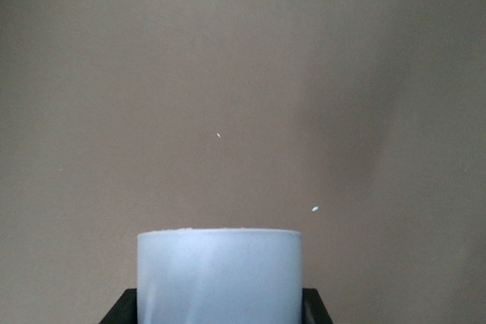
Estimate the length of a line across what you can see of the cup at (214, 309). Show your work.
Physical size ≈ 6.5 cm
Edges: (137, 309), (300, 309)
Size in pixels = 300 - 137 = 163 px
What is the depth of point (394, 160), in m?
0.396
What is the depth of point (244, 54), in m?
0.386
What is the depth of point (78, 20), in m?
0.386
